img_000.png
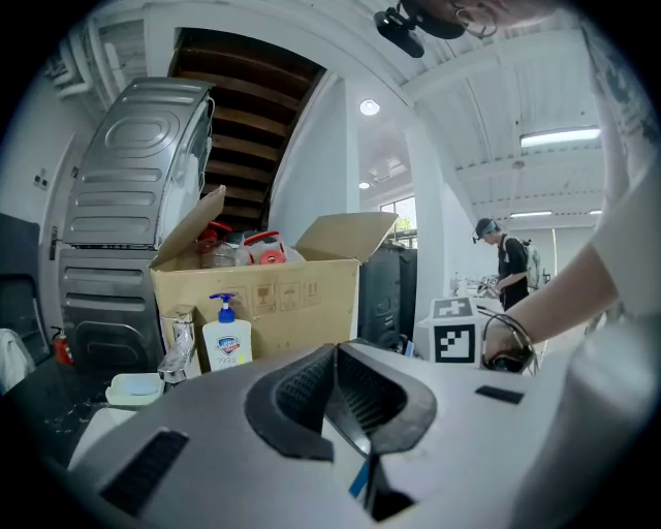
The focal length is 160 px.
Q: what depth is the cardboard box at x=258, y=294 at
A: Around 12.4 inches
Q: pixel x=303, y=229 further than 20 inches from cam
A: Yep
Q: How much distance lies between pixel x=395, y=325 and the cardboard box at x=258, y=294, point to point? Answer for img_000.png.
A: Around 46.4 inches
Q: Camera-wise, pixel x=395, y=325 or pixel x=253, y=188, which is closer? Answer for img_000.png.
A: Pixel x=395, y=325
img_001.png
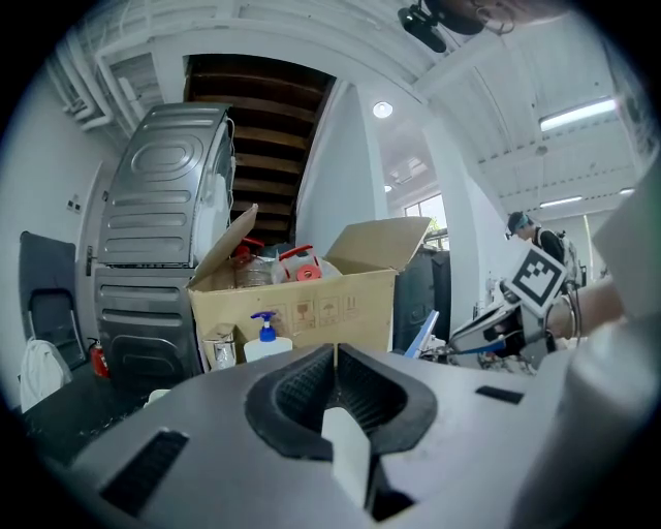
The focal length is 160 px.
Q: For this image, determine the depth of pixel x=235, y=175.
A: Around 54.1 inches
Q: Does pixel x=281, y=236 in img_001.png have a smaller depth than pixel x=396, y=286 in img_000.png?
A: Nope
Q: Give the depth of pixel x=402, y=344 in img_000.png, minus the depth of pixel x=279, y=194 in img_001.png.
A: -14.9 inches
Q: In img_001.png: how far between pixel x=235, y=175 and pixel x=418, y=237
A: Around 71.6 inches
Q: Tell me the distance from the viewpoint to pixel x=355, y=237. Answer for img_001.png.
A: Around 31.0 inches
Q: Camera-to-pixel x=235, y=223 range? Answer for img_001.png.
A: Around 10.9 inches
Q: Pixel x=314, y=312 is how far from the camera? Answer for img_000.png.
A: Around 15.8 inches
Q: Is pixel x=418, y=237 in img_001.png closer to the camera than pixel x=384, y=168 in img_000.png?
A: Yep
